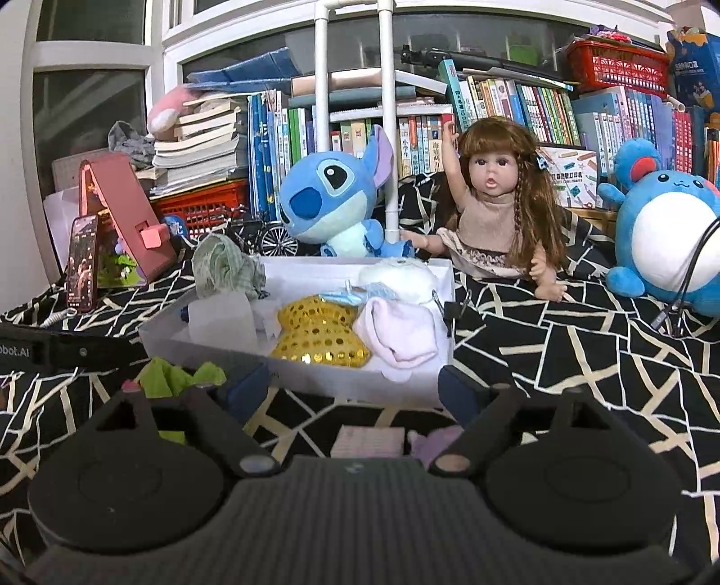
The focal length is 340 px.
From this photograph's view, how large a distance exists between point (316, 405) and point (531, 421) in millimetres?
190

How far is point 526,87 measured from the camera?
1.500 ft

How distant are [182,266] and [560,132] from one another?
743 mm

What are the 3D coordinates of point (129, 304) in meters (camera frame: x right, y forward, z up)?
(-0.352, 0.437, -0.026)

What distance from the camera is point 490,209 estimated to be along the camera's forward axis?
0.415 meters

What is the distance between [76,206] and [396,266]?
70.0 cm

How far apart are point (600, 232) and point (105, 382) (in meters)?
0.688

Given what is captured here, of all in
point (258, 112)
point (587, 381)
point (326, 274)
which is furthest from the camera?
point (258, 112)

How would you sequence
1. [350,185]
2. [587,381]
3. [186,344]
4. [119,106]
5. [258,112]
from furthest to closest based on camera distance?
[119,106] → [258,112] → [350,185] → [186,344] → [587,381]

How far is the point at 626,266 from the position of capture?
0.352m

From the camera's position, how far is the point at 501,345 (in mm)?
294

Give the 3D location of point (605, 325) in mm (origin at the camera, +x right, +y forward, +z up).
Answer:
(278, 298, -41)

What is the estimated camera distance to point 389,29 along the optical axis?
0.414m

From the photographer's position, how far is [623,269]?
1.151 feet

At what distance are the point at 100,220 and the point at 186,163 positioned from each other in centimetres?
19.2

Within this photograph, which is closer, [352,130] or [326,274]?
[326,274]

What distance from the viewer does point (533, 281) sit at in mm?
414

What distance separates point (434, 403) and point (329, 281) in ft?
0.820

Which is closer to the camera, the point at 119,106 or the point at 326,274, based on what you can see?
the point at 326,274

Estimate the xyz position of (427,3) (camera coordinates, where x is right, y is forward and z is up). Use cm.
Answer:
(15.5, 51.6, 61.5)

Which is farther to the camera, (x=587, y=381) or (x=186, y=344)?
(x=186, y=344)

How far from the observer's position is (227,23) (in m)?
0.618

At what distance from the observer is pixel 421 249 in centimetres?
47.8
